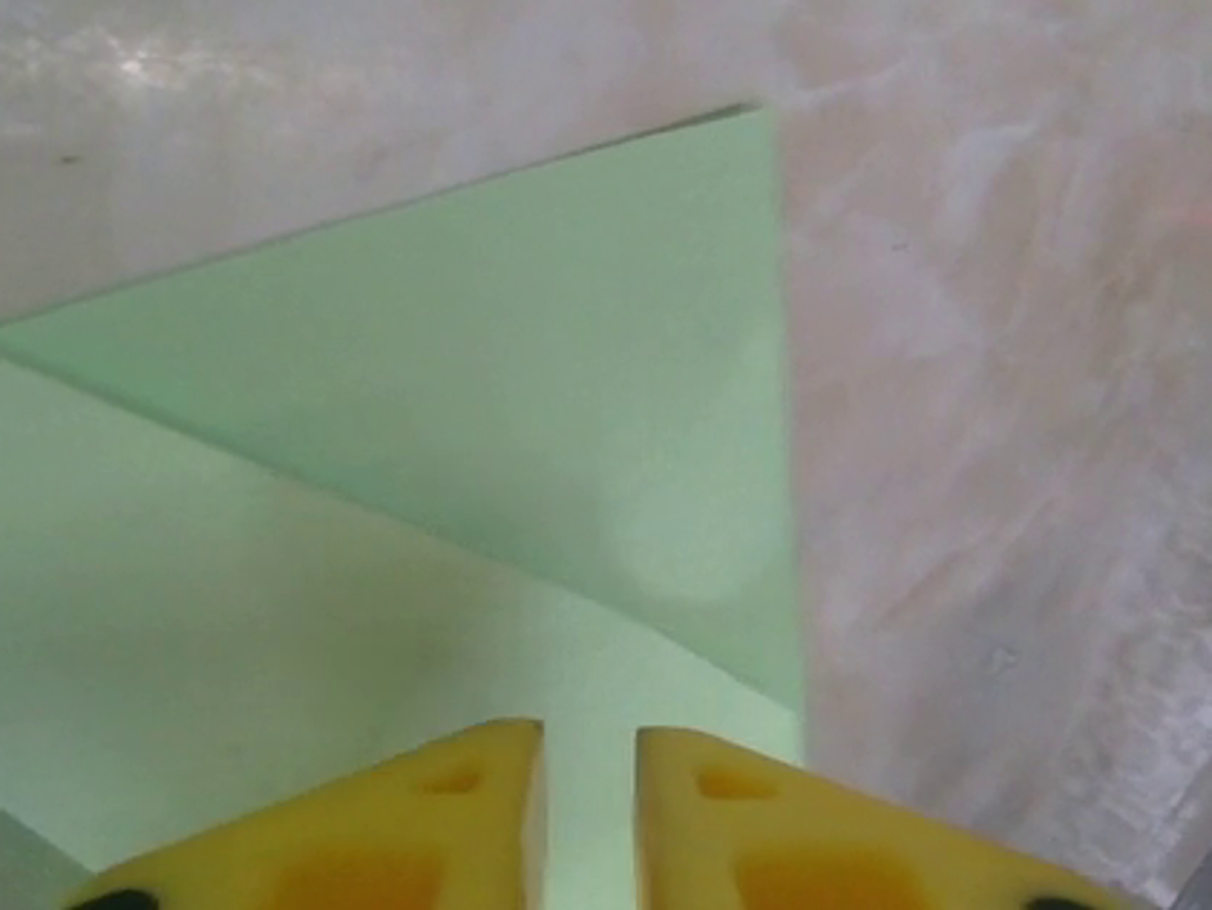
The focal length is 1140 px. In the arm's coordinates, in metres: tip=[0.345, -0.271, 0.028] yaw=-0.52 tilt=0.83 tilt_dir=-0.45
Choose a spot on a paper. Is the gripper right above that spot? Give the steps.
Paper: pixel (528, 364)
Spot straight below the gripper: (493, 714)
Gap right in the image ≈ 0.005 m
Gap up in the image ≈ 0.033 m
Image right, in the arm's axes = (cos(yaw), sin(yaw)) = (cos(-0.52), sin(-0.52)) = (0.868, -0.497)
Image up, in the arm's axes = (-sin(yaw), cos(yaw)) = (0.497, 0.868)
Move = gap right · image right + gap up · image up = 0.005 · (0.868, -0.497) + 0.033 · (0.497, 0.868) = (0.021, 0.026) m
Target = tip + move = (0.345, -0.271) + (0.021, 0.026) = (0.366, -0.245) m
Length of the move = √(0.021² + 0.026²) = 0.033 m
Lined up (within 0.02 m)? 0.033 ≥ 0.02, so no
